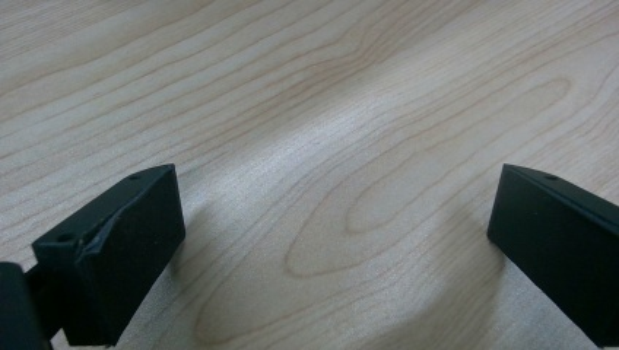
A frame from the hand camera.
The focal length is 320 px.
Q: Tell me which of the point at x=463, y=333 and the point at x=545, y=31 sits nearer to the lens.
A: the point at x=463, y=333
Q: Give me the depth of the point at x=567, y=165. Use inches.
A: approximately 4.6 inches
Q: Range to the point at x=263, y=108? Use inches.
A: approximately 4.9 inches
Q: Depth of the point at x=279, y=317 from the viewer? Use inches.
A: approximately 3.8 inches
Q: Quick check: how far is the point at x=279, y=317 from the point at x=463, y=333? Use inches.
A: approximately 2.2 inches
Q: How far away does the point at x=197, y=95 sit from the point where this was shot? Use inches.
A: approximately 5.0 inches
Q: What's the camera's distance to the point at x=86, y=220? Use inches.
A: approximately 2.4 inches
